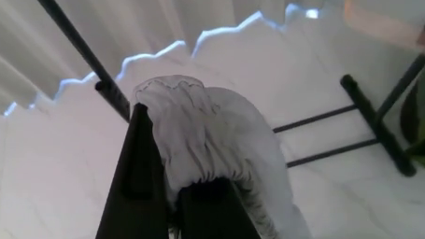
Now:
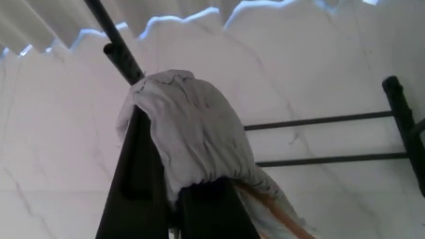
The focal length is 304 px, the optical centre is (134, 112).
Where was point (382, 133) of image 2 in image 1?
[351, 126]
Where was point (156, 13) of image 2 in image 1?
[128, 53]
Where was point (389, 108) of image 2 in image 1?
[351, 102]
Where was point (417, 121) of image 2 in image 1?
[376, 109]
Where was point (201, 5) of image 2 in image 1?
[167, 39]
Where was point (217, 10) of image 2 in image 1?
[183, 43]
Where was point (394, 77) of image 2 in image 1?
[348, 76]
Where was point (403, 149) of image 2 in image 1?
[372, 136]
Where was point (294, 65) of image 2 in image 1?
[261, 80]
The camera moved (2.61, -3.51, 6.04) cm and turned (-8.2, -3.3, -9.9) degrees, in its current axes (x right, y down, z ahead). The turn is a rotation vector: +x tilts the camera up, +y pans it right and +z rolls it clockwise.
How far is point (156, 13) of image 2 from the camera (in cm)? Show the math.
In image 1: (128, 53)
Lens distortion: small
Without the rotation = (128, 53) rotated by (8.2, 3.3, 9.9) degrees = (160, 8)
Parallax in y = 8 - 13 = -5 px, too small to triangulate
Depth by eye ≈ 146.5 cm
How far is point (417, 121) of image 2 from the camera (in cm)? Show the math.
In image 1: (376, 109)
Lens distortion: small
Without the rotation = (376, 109) rotated by (8.2, 3.3, 9.9) degrees = (407, 110)
Parallax in y = 110 - 121 = -11 px
Pixels from centre = 110 - 112 = -2 px
Depth = (focal length · move down - pixels from centre · move ahead) / parallax = (304 · (-3.51) - (-2) · 6.04) / (-11) = (-1067.04 - (-12.08)) / (-11) = -1054.96 / (-11) = 95.9 cm
